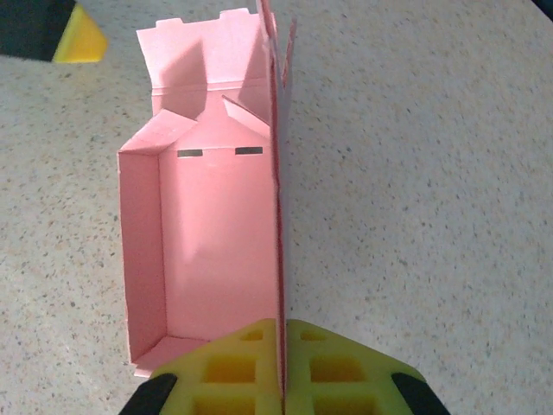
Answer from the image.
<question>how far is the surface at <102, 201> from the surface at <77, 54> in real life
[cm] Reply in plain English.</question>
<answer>I get 12.2 centimetres.</answer>
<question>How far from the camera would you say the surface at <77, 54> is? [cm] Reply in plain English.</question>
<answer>19.6 centimetres or so.</answer>
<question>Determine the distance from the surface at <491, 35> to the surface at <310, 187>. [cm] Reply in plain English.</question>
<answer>Roughly 24.0 centimetres.</answer>
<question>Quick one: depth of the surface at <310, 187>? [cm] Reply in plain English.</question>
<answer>I'd estimate 29.3 centimetres.</answer>
